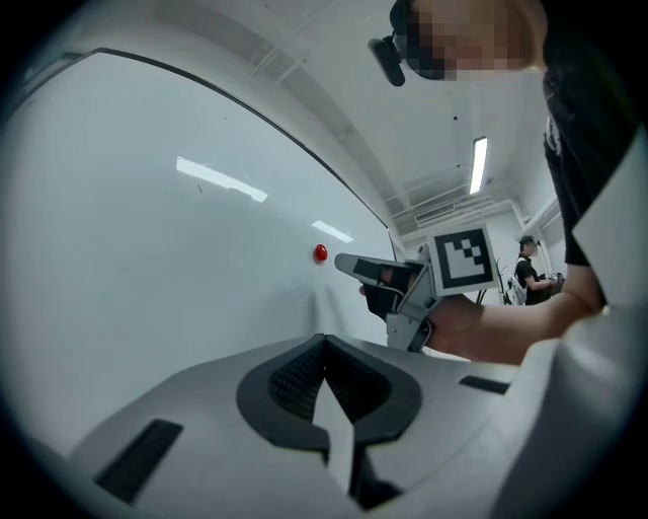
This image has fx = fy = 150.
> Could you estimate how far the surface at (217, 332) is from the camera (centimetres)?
12.3 centimetres
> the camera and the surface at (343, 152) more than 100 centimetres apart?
yep
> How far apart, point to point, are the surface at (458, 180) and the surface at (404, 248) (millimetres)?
1954 millimetres
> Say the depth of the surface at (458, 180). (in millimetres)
2268 millimetres
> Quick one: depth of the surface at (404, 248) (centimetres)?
355.7 centimetres
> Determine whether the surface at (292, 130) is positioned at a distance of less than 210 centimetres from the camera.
yep
